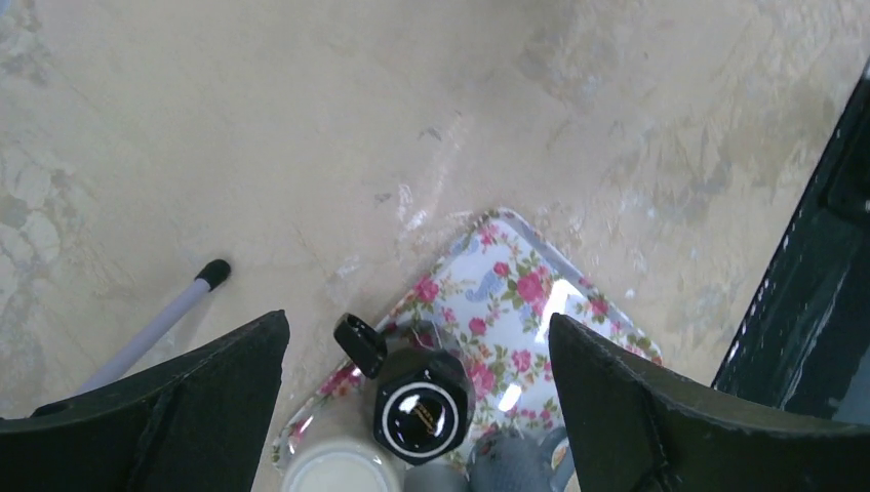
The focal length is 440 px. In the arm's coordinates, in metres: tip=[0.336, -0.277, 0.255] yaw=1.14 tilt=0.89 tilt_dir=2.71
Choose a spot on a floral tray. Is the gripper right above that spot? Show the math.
Floral tray: pixel (490, 292)
Spot straight below the gripper: (426, 290)
Offset right in the image ≈ 0.056 m
Offset up in the image ≈ -0.002 m
Image right, in the arm's axes = (cos(yaw), sin(yaw)) = (cos(1.14), sin(1.14)) = (0.418, 0.909)
Image up, in the arm's axes = (-sin(yaw), cos(yaw)) = (-0.909, 0.418)
Move = offset right · image right + offset up · image up = 0.056 · (0.418, 0.909) + (-0.002) · (-0.909, 0.418) = (0.025, 0.050) m
Target = tip + move = (0.336, -0.277) + (0.025, 0.050) = (0.361, -0.227) m
Length of the move = √(0.025² + 0.050²) = 0.056 m
Lined up (within 0.02 m)? 0.056 ≥ 0.02, so no
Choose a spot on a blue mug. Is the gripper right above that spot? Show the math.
Blue mug: pixel (509, 460)
Spot straight below the gripper: (426, 290)
Offset right in the image ≈ 0.065 m
Offset up in the image ≈ -0.127 m
Image right, in the arm's axes = (cos(yaw), sin(yaw)) = (cos(1.14), sin(1.14)) = (0.418, 0.909)
Image up, in the arm's axes = (-sin(yaw), cos(yaw)) = (-0.909, 0.418)
Move = offset right · image right + offset up · image up = 0.065 · (0.418, 0.909) + (-0.127) · (-0.909, 0.418) = (0.143, 0.006) m
Target = tip + move = (0.336, -0.277) + (0.143, 0.006) = (0.479, -0.271) m
Length of the move = √(0.143² + 0.006²) = 0.143 m
Lined up (within 0.02 m)? 0.143 ≥ 0.02, so no
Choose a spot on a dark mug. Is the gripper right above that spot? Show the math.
Dark mug: pixel (408, 359)
Spot straight below the gripper: (426, 290)
Offset right in the image ≈ -0.010 m
Offset up in the image ≈ -0.040 m
Image right, in the arm's axes = (cos(yaw), sin(yaw)) = (cos(1.14), sin(1.14)) = (0.418, 0.909)
Image up, in the arm's axes = (-sin(yaw), cos(yaw)) = (-0.909, 0.418)
Move = offset right · image right + offset up · image up = -0.010 · (0.418, 0.909) + (-0.040) · (-0.909, 0.418) = (0.032, -0.026) m
Target = tip + move = (0.336, -0.277) + (0.032, -0.026) = (0.368, -0.303) m
Length of the move = √(0.032² + (-0.026)²) = 0.041 m
Lined up (within 0.02 m)? 0.041 ≥ 0.02, so no
